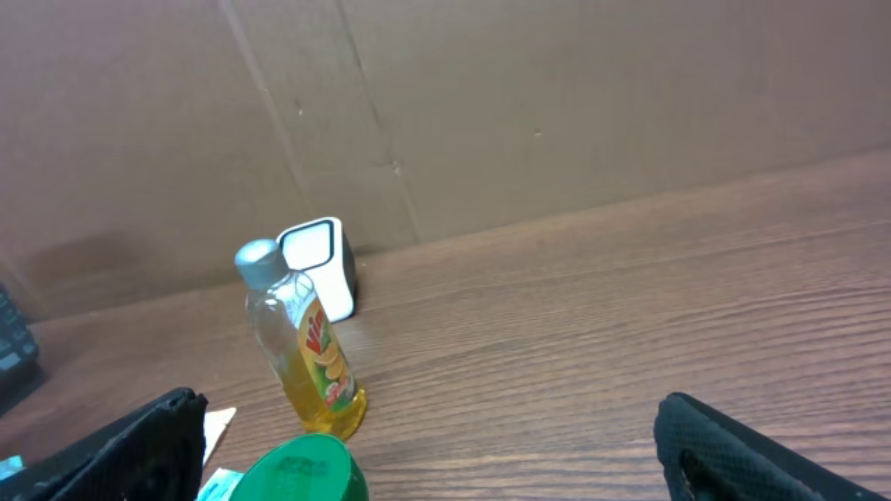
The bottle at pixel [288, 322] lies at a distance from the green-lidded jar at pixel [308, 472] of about 11 cm.
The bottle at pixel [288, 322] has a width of 5 cm.
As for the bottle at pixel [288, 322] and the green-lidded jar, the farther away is the bottle.
